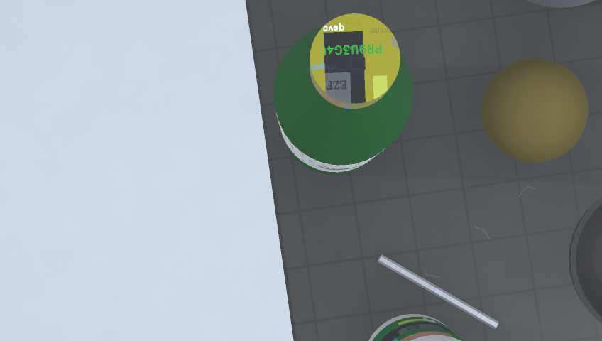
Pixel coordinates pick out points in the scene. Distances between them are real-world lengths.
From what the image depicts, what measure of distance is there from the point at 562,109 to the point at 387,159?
4.11 inches

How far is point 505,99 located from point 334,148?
14.2cm

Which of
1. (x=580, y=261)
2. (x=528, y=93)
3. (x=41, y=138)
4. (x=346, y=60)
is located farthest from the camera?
(x=41, y=138)

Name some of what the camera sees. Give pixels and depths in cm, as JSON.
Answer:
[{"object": "bottle", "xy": [342, 94], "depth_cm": 31.5}]

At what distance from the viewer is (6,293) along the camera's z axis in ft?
4.61

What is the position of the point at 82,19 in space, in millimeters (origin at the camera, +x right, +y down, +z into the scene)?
(-325, -225, 1421)

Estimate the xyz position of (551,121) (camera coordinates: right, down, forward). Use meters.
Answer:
(0.129, -0.025, 0.491)

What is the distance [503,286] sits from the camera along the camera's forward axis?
0.54 m

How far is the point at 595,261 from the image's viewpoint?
0.54 m

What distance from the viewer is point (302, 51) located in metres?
0.39

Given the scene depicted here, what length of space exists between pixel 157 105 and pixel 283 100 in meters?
1.04

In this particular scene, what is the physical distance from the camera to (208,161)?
4.631 feet

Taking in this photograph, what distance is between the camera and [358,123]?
1.219 ft

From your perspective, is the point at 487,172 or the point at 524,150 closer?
the point at 524,150

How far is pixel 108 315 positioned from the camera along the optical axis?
140.2cm

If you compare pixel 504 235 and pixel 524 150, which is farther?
pixel 504 235

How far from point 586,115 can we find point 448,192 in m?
0.09

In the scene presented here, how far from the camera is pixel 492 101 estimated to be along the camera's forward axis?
0.51m
